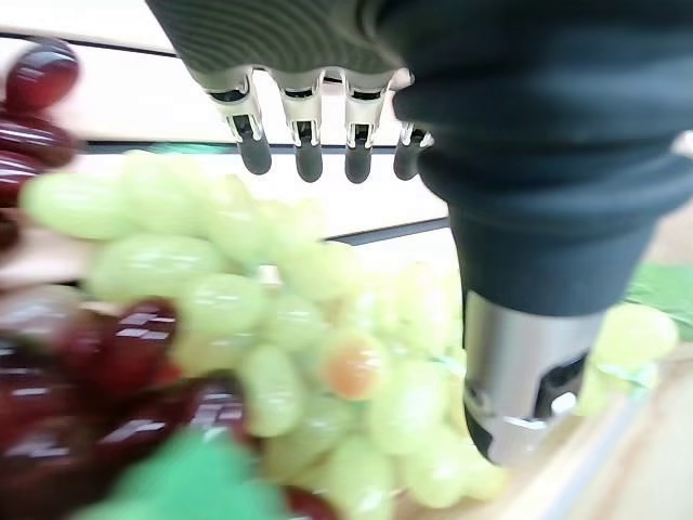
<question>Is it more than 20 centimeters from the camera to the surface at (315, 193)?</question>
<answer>Yes.</answer>
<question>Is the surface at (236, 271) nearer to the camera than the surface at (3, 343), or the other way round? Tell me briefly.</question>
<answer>The surface at (3, 343) sits closer.</answer>
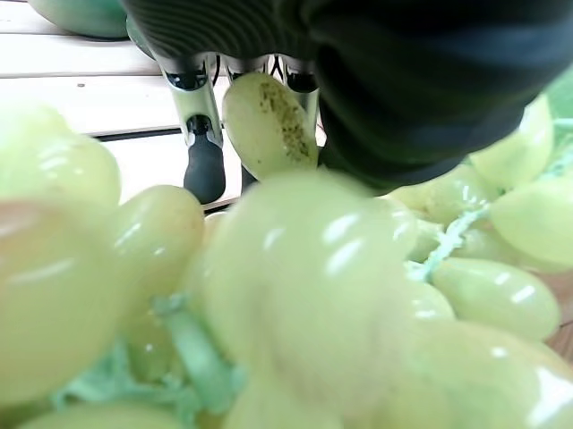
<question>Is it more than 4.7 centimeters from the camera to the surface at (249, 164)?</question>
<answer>Yes.</answer>
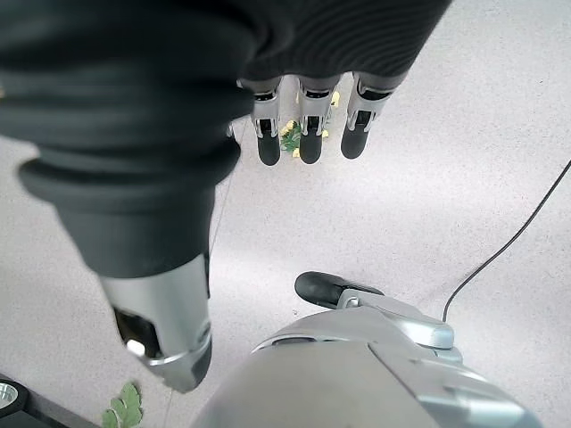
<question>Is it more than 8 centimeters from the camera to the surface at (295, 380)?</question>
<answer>Yes.</answer>
